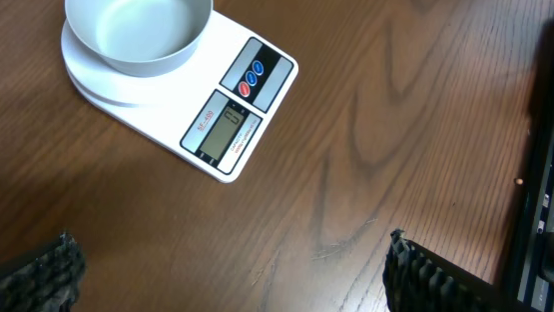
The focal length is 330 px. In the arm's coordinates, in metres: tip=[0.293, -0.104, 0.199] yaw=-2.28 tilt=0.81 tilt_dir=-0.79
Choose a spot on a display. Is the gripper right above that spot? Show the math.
Display: pixel (227, 126)
Going straight down, the gripper lands at: (215, 259)
Offset right in the picture ≈ 0.006 m
Offset up in the picture ≈ 0.120 m
Picture right, in the arm's axes = (cos(yaw), sin(yaw)) = (cos(-2.28), sin(-2.28)) = (-0.651, -0.759)
Picture up, in the arm's axes = (-sin(yaw), cos(yaw)) = (0.759, -0.651)
Move = offset right * picture right + offset up * picture up = 0.006 * (-0.651, -0.759) + 0.120 * (0.759, -0.651) = (0.087, -0.083) m
Target = tip + move = (0.293, -0.104) + (0.087, -0.083) = (0.380, -0.187) m
Distance to move = sqrt(0.087^2 + (-0.083)^2) = 0.120 m
Lined up (within 0.02 m)? 0.120 >= 0.02, so no
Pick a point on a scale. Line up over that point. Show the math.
Scale: pixel (202, 107)
Going straight down, the gripper lands at: (215, 259)
Offset right in the picture ≈ -0.019 m
Offset up in the picture ≈ 0.137 m
Picture right, in the arm's axes = (cos(yaw), sin(yaw)) = (cos(-2.28), sin(-2.28)) = (-0.651, -0.759)
Picture up, in the arm's axes = (-sin(yaw), cos(yaw)) = (0.759, -0.651)
Move = offset right * picture right + offset up * picture up = -0.019 * (-0.651, -0.759) + 0.137 * (0.759, -0.651) = (0.116, -0.075) m
Target = tip + move = (0.293, -0.104) + (0.116, -0.075) = (0.409, -0.179) m
Distance to move = sqrt(0.116^2 + (-0.075)^2) = 0.138 m
Lined up to begin with (within 0.02 m)? 0.138 >= 0.02, so no
